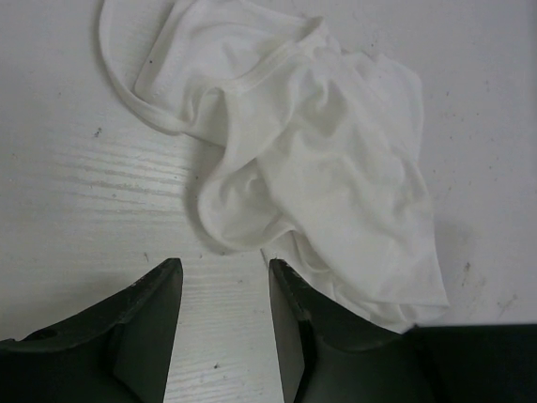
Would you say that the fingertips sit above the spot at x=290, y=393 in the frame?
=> Yes.
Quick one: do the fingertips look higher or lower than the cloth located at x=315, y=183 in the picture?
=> Lower.
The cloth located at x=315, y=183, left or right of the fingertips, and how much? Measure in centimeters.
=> 5.7 centimetres to the right.
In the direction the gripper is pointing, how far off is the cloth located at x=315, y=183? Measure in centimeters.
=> 8.9 centimetres.
